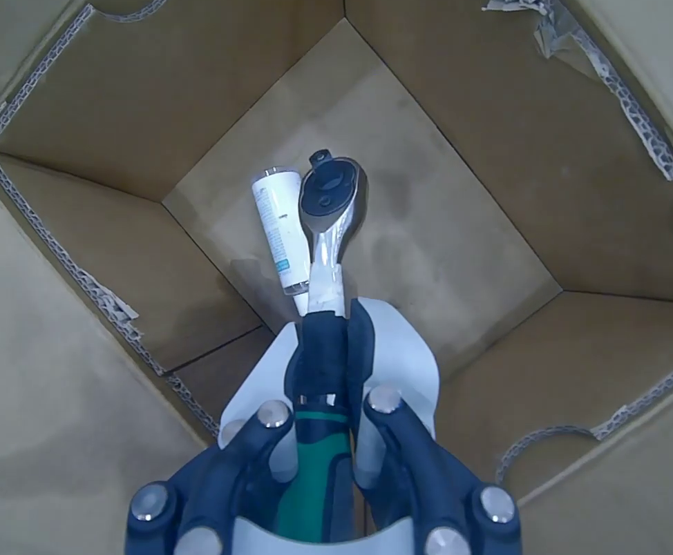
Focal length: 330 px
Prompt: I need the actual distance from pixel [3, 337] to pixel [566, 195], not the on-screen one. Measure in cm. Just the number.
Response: 29.8

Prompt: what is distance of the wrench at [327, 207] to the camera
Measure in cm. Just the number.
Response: 14.3

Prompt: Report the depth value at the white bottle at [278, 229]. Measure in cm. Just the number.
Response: 26.1

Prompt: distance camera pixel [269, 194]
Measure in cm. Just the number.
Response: 26.0

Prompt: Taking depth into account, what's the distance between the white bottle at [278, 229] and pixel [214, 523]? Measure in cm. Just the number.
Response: 21.9

